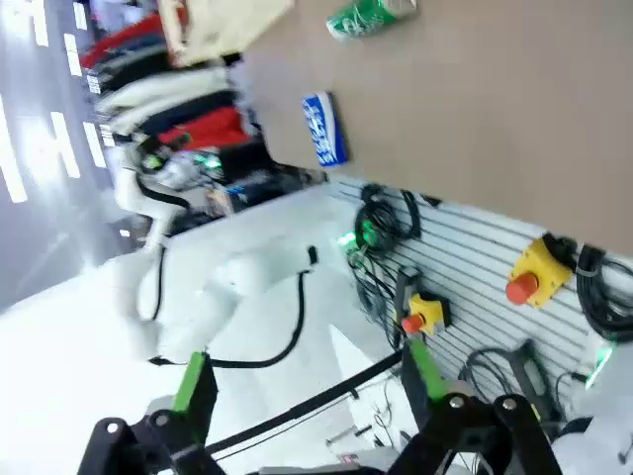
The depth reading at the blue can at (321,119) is 58.6 centimeters.
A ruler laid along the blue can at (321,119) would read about 13.2 centimeters.
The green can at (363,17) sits 36.3 centimeters from the camera.
